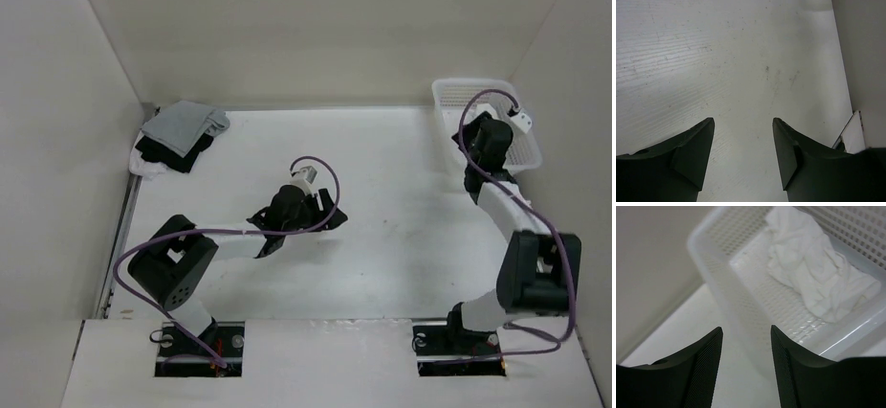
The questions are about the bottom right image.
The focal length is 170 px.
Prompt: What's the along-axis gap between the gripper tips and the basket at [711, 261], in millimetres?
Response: approx. 225 mm

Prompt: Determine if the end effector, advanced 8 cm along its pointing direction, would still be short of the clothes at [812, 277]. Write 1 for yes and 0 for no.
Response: 1

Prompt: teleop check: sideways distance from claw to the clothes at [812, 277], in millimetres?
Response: right 125 mm

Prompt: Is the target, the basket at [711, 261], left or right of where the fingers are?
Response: left

